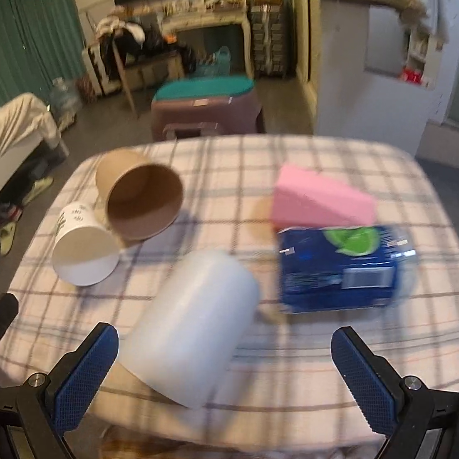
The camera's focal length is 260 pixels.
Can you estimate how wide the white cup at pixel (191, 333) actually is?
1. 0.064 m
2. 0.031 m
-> 1.
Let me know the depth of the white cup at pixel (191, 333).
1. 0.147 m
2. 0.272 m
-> 1.
